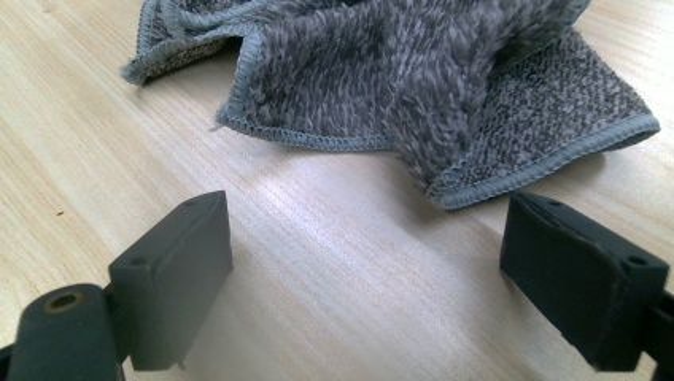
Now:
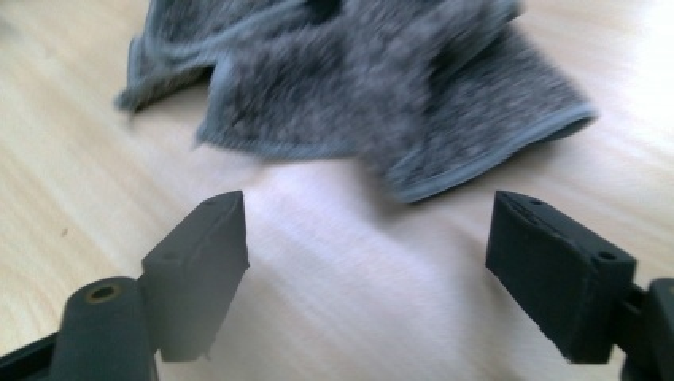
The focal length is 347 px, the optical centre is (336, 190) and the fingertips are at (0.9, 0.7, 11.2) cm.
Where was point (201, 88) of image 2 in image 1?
[218, 64]
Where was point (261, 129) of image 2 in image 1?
[287, 114]
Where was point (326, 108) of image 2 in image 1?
[357, 98]
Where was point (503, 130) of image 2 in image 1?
[556, 137]
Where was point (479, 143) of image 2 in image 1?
[528, 149]
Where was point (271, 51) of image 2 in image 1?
[305, 28]
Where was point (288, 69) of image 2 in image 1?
[321, 50]
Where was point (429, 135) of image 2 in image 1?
[476, 136]
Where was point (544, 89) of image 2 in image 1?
[602, 95]
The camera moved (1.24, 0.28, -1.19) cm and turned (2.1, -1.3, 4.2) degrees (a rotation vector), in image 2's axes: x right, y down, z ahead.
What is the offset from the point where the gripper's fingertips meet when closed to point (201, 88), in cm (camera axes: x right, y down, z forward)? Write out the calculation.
In image 1: (218, 64)
Lens distortion: small
Corrected for the turn = (218, 64) rotated by (-2.1, 1.3, -4.2) degrees = (220, 88)
Shift in x = 220 - 201 = 19 px
Pixels from centre = 220 - 336 = -116 px
Depth = (focal length * move right - pixels from centre * move ahead) / shift = (347 * 1.24 - (-116) * (-1.19)) / 19 = (430.28 - 138.04) / 19 = 292.24 / 19 = 15.4 cm
Right of the camera = (x - centre x) * depth / focal length = (201 - 336) * 15.4 / 347 = -6.0 cm
Down from the camera = (y - centre y) * depth / focal length = (88 - 190) * 15.4 / 347 = -4.5 cm
Offset = (right, down, depth) - fingertips = (-6.0, -4.5, 15.4) - (0.9, 0.7, 11.2) = (-6.9, -5.2, 4.2) cm
Would the fingertips close on that exact spot? no
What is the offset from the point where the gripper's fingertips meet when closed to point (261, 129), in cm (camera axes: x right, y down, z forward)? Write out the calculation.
In image 1: (287, 114)
Lens distortion: small
Corrected for the turn = (287, 114) rotated by (-2.1, 1.3, -4.2) degrees = (290, 131)
Shift in x = 290 - 261 = 29 px
Pixels from centre = 290 - 336 = -46 px
Depth = (focal length * move right - pixels from centre * move ahead) / shift = (347 * 1.24 - (-46) * (-1.19)) / 29 = (430.28 - 54.74) / 29 = 375.54 / 29 = 12.9 cm
Right of the camera = (x - centre x) * depth / focal length = (261 - 336) * 12.9 / 347 = -2.8 cm
Down from the camera = (y - centre y) * depth / focal length = (129 - 190) * 12.9 / 347 = -2.3 cm
Offset = (right, down, depth) - fingertips = (-2.8, -2.3, 12.9) - (0.9, 0.7, 11.2) = (-3.7, -3.0, 1.7) cm
Would the fingertips close on that exact spot? no
